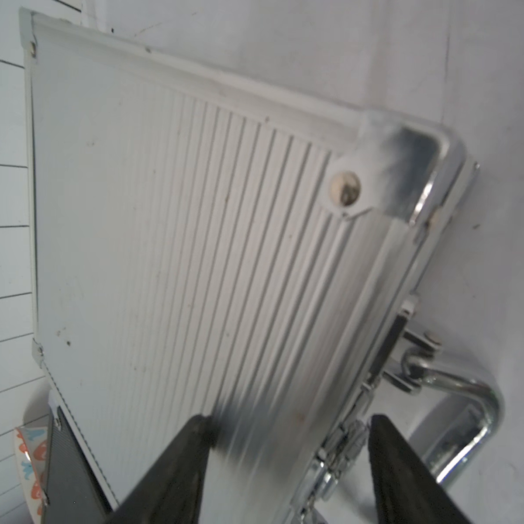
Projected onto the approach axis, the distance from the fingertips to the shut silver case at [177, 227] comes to 25 millimetres.
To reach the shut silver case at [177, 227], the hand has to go left.
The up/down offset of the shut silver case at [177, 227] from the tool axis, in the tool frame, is 55 millimetres up.
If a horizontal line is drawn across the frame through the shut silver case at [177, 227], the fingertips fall below it.
